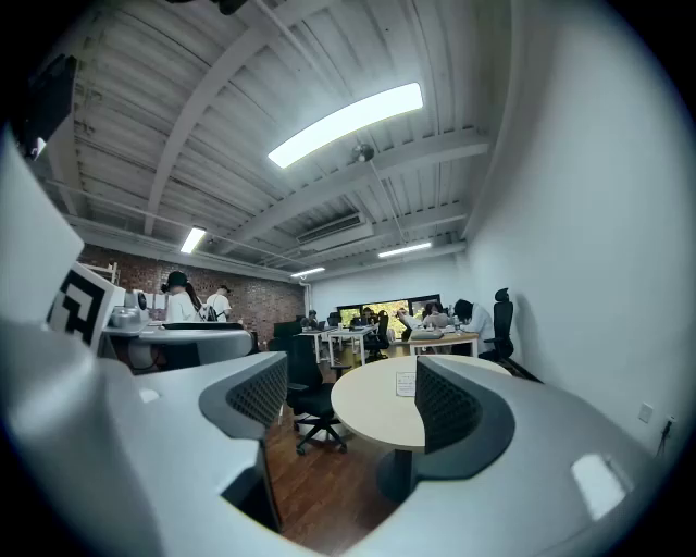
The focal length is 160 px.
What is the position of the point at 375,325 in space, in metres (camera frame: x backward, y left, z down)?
(-3.745, -0.599, 1.173)

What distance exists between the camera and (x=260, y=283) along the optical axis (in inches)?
178.83

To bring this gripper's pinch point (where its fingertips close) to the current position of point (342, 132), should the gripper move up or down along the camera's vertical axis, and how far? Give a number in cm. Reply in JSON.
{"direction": "up", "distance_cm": 101.1}

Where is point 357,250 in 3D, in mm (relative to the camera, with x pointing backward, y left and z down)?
(-4784, -206, -743)

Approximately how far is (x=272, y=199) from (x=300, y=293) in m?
4.094

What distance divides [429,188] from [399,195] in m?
0.485

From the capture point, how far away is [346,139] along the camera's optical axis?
1.453 m

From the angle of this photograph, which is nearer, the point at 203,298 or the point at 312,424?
the point at 312,424

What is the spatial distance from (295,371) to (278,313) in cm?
396.7

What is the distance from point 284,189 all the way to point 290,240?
1663 millimetres

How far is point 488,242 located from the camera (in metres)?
2.140

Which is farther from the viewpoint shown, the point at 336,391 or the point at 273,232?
the point at 273,232

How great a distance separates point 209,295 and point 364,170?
4126 mm

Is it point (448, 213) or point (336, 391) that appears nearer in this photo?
point (336, 391)

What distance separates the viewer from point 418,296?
4.416 meters

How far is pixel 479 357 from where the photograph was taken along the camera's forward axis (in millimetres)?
1536

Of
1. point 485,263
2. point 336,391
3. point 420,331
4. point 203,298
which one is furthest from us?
point 203,298

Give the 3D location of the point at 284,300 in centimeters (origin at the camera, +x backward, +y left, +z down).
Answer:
(-519.2, 218.1, 82.3)

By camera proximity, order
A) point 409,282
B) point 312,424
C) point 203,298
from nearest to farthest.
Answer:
1. point 312,424
2. point 203,298
3. point 409,282

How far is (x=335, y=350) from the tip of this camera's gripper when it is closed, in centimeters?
471.5

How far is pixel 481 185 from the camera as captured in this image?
1662 millimetres

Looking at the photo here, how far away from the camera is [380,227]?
3.245 m

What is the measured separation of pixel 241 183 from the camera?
179.8cm

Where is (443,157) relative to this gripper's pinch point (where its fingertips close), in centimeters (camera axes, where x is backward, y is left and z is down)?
(-124.9, -97.3, -129.0)

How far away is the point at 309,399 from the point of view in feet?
3.760

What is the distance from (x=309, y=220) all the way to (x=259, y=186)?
1134 millimetres

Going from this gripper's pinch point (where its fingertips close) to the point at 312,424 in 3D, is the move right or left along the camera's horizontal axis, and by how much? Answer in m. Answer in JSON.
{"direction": "left", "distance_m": 0.349}
